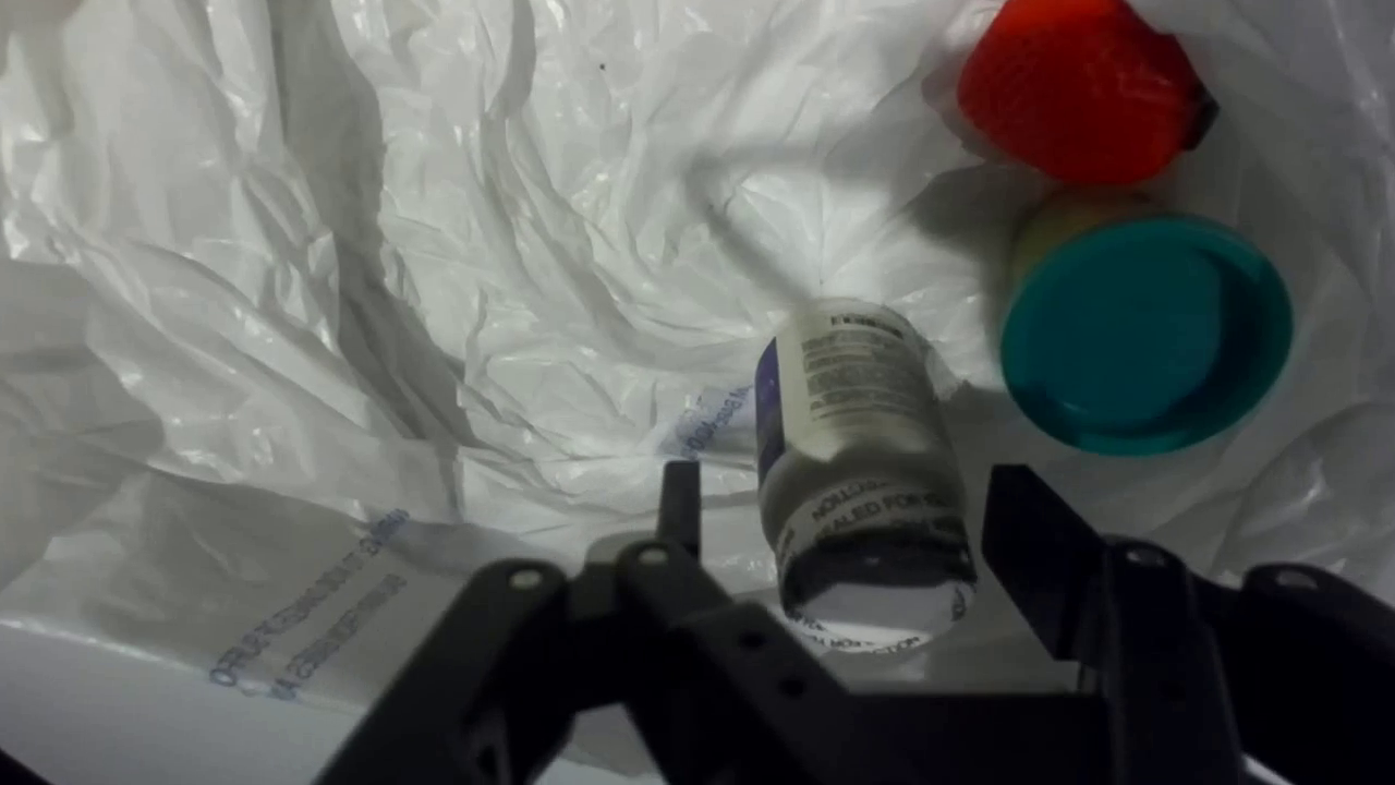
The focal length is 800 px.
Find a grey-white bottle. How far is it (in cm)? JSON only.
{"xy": [861, 437], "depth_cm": 17.3}
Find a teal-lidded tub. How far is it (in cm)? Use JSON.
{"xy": [1143, 328], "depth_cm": 15.9}
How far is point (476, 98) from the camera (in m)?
0.20
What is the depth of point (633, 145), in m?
0.21
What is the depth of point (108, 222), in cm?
20.0
